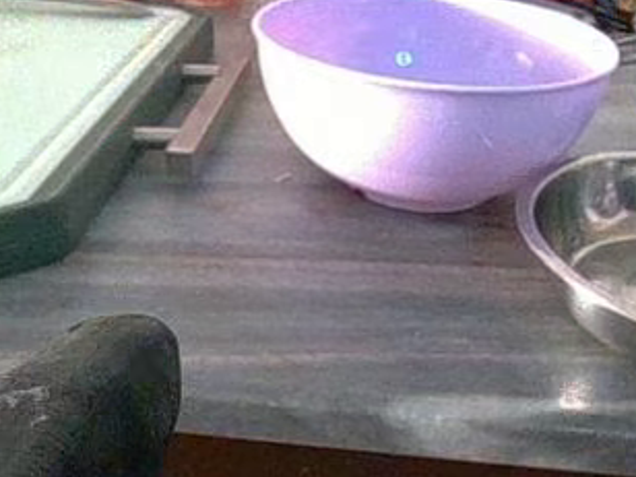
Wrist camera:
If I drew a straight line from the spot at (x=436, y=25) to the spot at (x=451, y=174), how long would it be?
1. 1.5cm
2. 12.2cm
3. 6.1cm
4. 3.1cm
2
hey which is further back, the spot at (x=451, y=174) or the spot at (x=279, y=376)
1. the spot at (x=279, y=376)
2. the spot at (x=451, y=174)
2
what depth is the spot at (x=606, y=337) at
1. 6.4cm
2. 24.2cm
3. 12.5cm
2
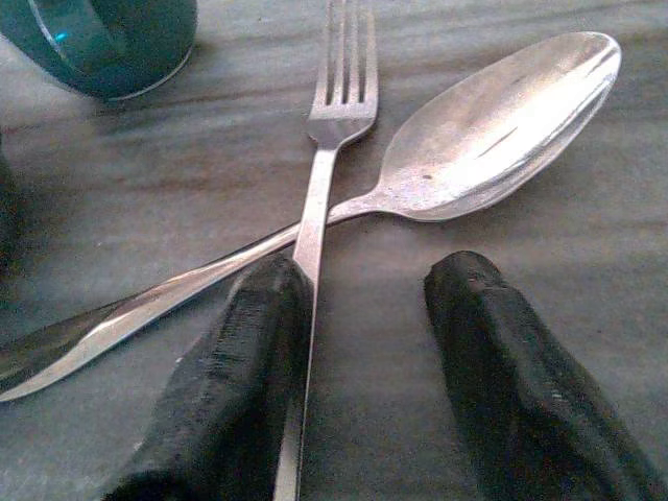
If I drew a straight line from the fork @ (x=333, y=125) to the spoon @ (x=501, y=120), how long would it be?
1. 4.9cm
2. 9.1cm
1
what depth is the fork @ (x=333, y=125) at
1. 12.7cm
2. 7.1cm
1
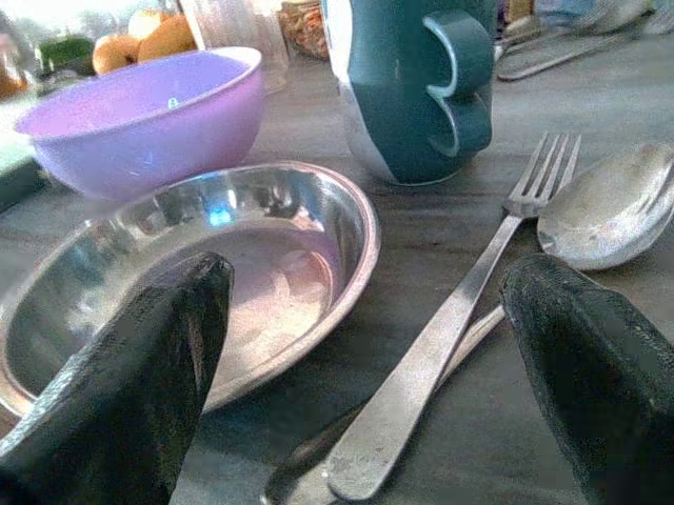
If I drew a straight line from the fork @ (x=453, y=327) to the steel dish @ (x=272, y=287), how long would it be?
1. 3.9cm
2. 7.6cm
2
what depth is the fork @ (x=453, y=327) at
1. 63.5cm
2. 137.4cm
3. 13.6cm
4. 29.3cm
3
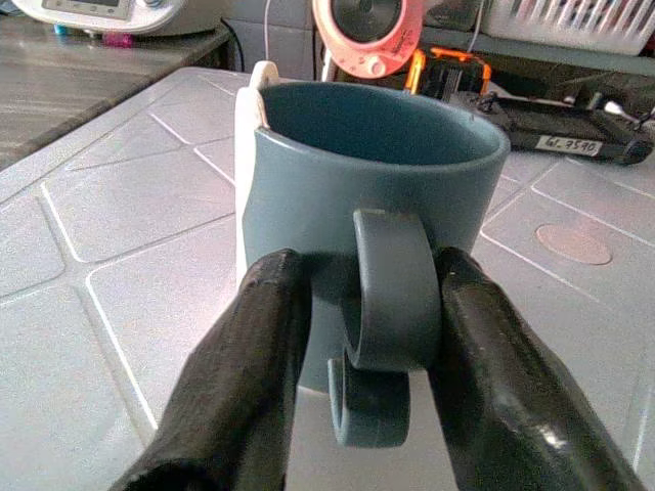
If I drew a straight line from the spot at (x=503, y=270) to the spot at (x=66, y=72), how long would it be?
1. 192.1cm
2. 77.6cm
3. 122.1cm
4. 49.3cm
4
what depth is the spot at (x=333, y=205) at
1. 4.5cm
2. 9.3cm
2
